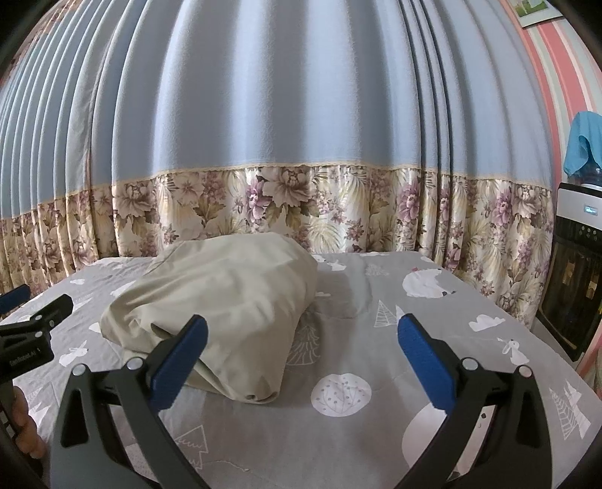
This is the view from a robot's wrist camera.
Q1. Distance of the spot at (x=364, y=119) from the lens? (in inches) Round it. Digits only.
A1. 22

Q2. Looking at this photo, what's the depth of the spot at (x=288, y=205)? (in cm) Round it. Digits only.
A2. 66

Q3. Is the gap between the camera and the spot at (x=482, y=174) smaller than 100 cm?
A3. Yes.

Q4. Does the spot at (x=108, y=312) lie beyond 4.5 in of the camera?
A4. Yes.

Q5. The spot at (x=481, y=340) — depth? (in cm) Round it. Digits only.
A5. 22

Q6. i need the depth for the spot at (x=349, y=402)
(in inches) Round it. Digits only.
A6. 7

